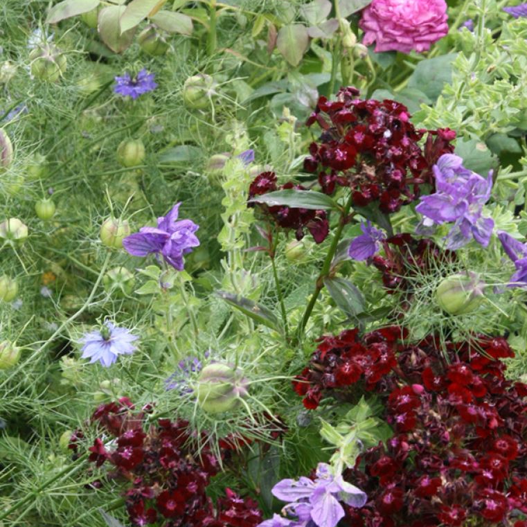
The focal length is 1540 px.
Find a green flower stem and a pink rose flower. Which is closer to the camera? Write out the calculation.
Green flower stem: at (325, 267), depth ≈ 75.9 cm
Pink rose flower: at (404, 17), depth ≈ 102.5 cm
Comparison: 75.9 < 102.5
Answer: green flower stem
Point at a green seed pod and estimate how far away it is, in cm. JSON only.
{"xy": [219, 388], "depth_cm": 69.6}
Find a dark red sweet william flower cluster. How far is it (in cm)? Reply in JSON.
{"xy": [447, 475], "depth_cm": 69.0}
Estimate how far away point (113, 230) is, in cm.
82.3
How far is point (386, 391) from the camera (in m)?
0.721
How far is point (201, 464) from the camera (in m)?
0.732
